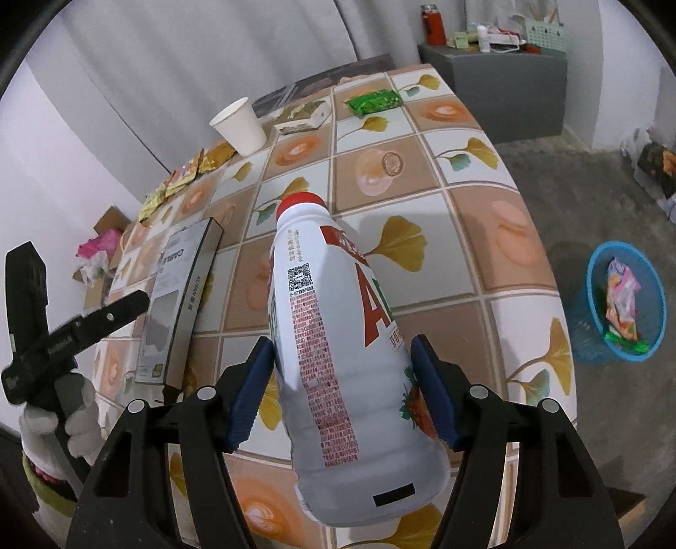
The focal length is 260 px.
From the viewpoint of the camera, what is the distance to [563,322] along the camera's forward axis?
11.5 centimetres

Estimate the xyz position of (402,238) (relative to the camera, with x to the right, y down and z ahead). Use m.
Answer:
(0.040, -0.028, 0.178)

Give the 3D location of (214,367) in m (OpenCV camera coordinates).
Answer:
(-0.102, 0.068, 0.175)

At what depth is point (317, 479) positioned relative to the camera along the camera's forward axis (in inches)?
2.71

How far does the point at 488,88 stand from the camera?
632 millimetres

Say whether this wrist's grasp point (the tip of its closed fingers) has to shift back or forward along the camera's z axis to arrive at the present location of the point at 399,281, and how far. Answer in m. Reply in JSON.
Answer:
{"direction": "forward", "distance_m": 0.032}

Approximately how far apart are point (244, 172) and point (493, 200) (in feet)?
1.05

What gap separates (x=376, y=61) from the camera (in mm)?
656

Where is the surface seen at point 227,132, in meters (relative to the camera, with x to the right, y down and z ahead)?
(-0.180, -0.224, 0.323)

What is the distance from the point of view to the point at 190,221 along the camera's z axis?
32.6 cm

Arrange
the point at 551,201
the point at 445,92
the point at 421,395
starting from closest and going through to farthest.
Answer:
the point at 421,395 → the point at 445,92 → the point at 551,201

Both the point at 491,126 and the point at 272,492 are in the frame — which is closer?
the point at 272,492

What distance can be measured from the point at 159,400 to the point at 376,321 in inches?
7.29

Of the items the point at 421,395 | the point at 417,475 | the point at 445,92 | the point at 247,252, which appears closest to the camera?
the point at 417,475

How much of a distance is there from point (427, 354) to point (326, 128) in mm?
333

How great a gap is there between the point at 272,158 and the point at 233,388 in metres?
0.33

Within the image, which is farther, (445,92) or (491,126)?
(491,126)

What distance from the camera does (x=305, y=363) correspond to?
0.10m

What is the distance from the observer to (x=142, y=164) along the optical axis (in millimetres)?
1033

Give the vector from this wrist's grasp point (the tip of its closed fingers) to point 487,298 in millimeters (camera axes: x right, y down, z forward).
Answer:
(81, -25, 6)

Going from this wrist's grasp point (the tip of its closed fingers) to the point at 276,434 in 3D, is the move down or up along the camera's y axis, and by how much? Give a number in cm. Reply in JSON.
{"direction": "down", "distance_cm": 5.8}

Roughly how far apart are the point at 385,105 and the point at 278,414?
0.36 metres

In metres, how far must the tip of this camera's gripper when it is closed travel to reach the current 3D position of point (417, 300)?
0.05

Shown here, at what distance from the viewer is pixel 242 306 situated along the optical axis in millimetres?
198

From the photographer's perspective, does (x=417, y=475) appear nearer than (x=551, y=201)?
Yes

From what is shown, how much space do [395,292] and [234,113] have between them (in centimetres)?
34.5

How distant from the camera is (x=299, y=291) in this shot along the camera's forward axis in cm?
11.5
